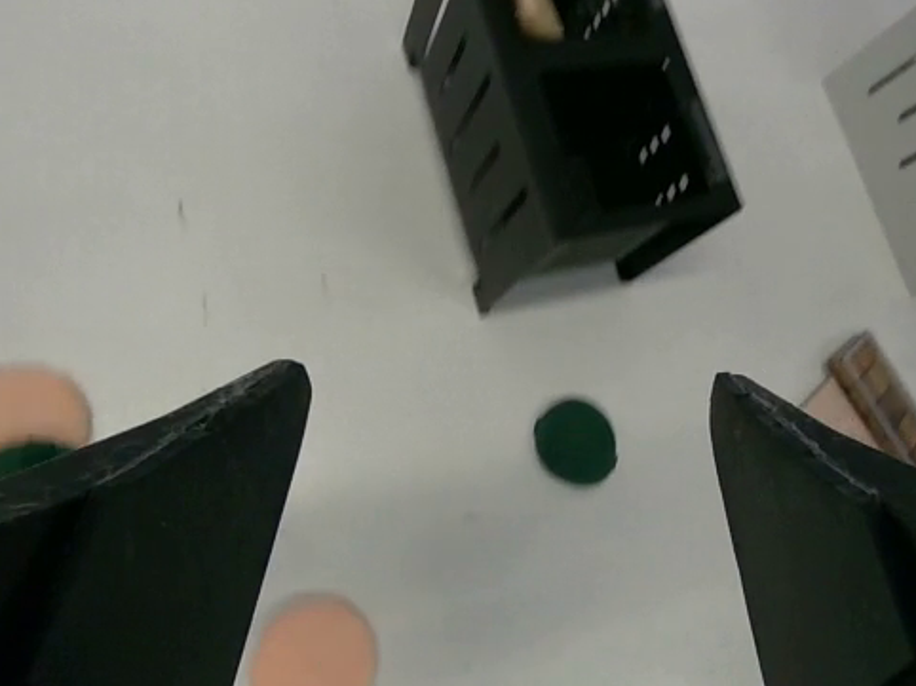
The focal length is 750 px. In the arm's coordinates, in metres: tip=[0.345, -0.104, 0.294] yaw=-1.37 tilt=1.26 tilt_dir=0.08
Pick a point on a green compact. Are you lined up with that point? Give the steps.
Green compact: at (574, 441)
Spot straight below the gripper: (345, 504)
Error right in the picture ≈ 0.129 m
Error up in the picture ≈ 0.041 m
Picture right, in the arm's axes = (cos(yaw), sin(yaw)) = (cos(-1.37), sin(-1.37)) = (0.199, -0.980)
Picture up, in the arm's axes = (-sin(yaw), cos(yaw)) = (0.980, 0.199)
Move = error right × picture right + error up × picture up = 0.129 × (0.199, -0.980) + 0.041 × (0.980, 0.199) = (0.066, -0.118) m
Target = tip + move = (0.345, -0.104) + (0.066, -0.118) = (0.411, -0.222) m
Length of the move = √(0.066² + (-0.118)²) = 0.135 m
Lined up (within 0.02 m)? 0.135 ≥ 0.02, so no
